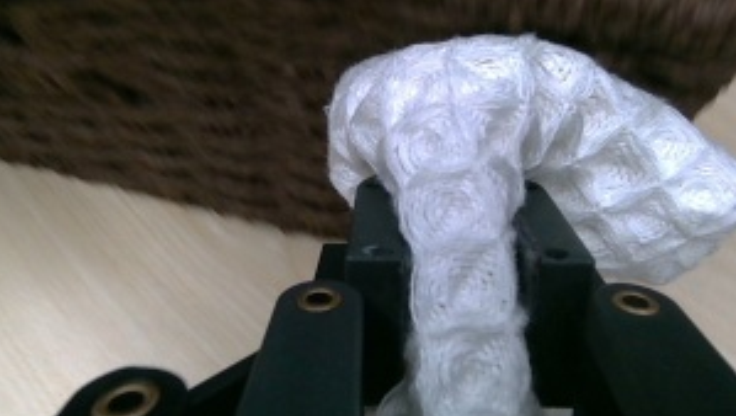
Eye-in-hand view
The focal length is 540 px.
1. Compare the point at <414, 353> with the point at <163, 242>: which one is closer to the camera?
the point at <414, 353>
2. Roughly how much farther back than the white quilted cloth at pixel <562, 144> is the point at <227, 178>? Roughly is fine. Spell it out.
four inches
3. Okay, the point at <102, 72> versus the point at <407, 316>: which one's closer to the camera?
the point at <407, 316>
4. What's farther from the viewpoint: the point at <574, 141> or the point at <92, 262>?
the point at <92, 262>
